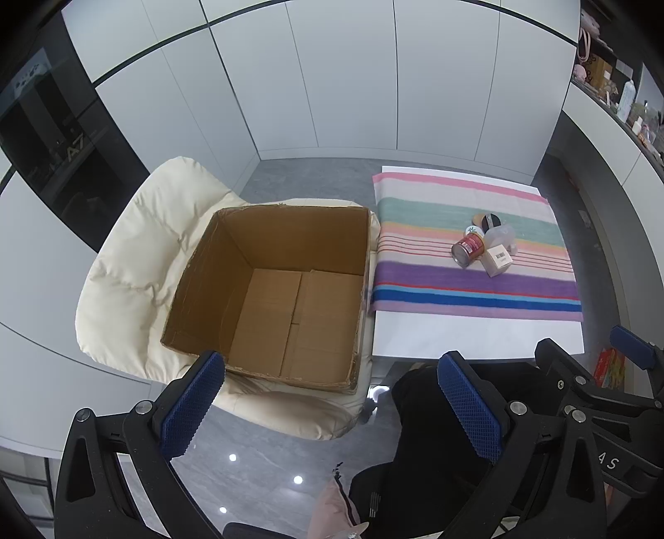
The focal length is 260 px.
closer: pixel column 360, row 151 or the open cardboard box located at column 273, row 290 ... the open cardboard box located at column 273, row 290
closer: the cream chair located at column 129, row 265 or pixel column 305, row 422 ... pixel column 305, row 422
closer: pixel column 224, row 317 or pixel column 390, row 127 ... pixel column 224, row 317
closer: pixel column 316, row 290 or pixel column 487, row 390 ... pixel column 487, row 390
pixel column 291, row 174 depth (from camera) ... 142.3 centimeters
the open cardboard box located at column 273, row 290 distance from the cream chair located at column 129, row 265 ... 34.3 centimeters
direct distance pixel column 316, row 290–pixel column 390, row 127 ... 109.9 centimeters
